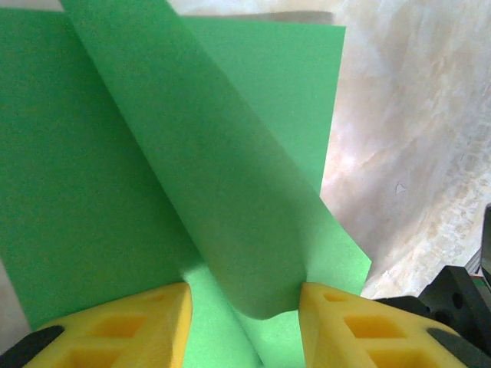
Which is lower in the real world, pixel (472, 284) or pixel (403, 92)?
pixel (403, 92)
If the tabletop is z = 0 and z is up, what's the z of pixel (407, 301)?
36 millimeters
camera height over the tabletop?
66 millimeters
